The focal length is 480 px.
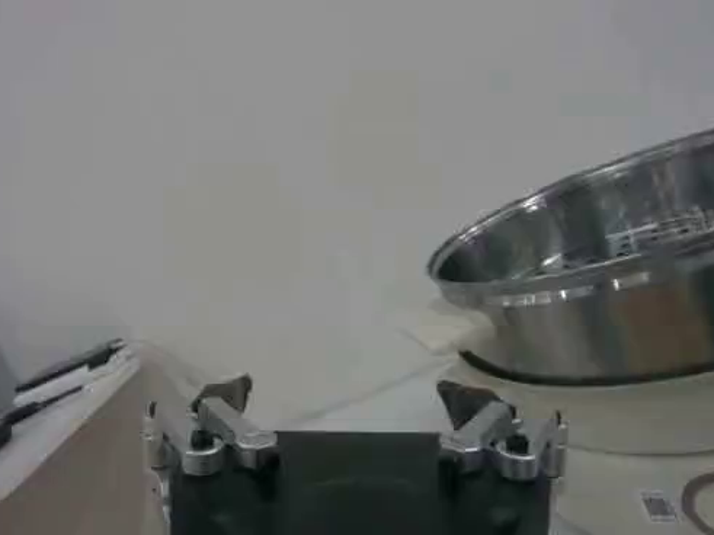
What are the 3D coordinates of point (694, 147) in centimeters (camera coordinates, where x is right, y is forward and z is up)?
(29.1, 43.5, 10.4)

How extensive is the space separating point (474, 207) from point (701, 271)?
45.2 centimetres

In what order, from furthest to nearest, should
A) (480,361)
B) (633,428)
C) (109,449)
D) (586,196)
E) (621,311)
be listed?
(109,449)
(586,196)
(480,361)
(633,428)
(621,311)

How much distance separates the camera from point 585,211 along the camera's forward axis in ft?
1.646

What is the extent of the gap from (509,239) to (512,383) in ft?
0.653

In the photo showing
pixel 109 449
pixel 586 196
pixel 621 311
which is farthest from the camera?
pixel 109 449

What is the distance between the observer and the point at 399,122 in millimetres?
671

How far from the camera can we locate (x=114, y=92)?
0.673m

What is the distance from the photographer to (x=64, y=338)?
2.466 ft

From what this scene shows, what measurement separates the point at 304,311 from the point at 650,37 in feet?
1.931

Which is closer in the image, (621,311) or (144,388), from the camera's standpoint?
(621,311)

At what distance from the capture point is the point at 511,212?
1.670 ft

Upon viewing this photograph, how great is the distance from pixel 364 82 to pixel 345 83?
0.026 metres

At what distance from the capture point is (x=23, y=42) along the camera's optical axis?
26.04 inches

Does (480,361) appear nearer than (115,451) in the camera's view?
Yes

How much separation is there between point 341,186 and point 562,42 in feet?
1.123

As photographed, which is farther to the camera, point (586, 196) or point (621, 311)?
point (586, 196)

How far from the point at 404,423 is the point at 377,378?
0.416 feet

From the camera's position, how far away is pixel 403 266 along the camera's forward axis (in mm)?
715

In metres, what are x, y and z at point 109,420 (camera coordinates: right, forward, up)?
(-0.387, 0.720, -0.240)

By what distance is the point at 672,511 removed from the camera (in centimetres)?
31.4

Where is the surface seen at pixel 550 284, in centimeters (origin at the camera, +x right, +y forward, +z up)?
(11.2, 28.8, -1.0)

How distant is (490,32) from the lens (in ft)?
2.104
